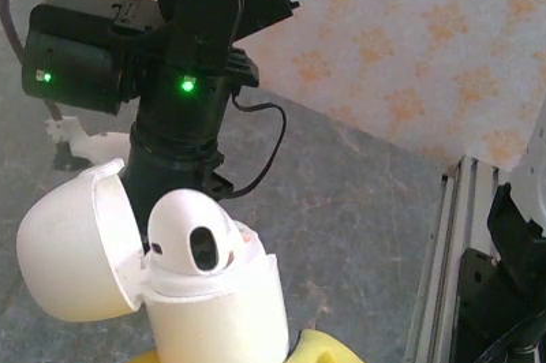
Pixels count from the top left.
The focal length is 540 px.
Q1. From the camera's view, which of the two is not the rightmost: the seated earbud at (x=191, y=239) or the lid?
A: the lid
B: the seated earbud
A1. A

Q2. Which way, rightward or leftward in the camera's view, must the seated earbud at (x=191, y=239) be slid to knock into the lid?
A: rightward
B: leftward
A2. B

